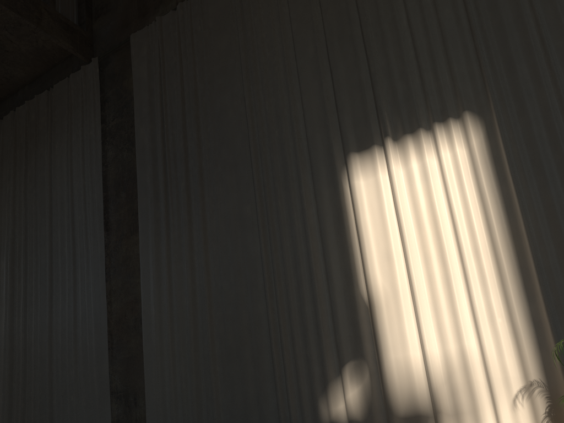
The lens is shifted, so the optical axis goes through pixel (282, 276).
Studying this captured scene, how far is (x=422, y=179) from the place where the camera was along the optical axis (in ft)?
20.7

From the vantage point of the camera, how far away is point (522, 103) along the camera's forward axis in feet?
19.1

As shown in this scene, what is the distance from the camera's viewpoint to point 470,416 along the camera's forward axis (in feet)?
18.3

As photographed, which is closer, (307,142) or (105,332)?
(307,142)

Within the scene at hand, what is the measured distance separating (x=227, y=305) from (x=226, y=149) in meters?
2.62

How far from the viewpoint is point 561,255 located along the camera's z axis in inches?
211

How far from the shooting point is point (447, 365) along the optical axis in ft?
19.0

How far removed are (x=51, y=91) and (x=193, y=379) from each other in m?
7.80

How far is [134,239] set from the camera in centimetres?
911

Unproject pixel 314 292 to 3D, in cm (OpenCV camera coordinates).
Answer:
(45, 22, 679)

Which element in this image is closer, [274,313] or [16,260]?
[274,313]

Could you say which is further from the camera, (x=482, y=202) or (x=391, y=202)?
(x=391, y=202)

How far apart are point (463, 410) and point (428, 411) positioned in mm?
415

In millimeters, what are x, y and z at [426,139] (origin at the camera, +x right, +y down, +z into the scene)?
(1896, -1815, 6372)

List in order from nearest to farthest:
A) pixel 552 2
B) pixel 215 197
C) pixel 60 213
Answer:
1. pixel 552 2
2. pixel 215 197
3. pixel 60 213

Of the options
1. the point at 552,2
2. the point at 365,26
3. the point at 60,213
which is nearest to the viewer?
the point at 552,2

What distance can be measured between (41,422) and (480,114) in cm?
925

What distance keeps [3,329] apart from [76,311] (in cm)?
241

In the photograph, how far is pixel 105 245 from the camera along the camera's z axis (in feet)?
31.2

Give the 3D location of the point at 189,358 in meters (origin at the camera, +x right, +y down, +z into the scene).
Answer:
(-1.51, 1.32, 7.85)

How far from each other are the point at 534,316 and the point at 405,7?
15.1ft

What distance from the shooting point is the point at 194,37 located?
8892mm

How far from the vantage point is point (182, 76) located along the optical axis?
8.91 meters
